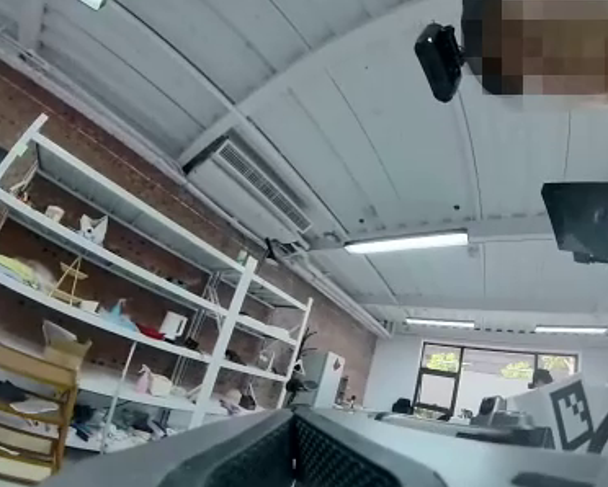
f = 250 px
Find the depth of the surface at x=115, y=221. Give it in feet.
6.1 ft

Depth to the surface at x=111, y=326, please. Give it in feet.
4.1 ft

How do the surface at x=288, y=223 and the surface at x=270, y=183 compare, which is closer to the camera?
the surface at x=270, y=183

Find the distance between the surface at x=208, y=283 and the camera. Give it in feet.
8.1 ft

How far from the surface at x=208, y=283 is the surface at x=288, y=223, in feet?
3.5 ft

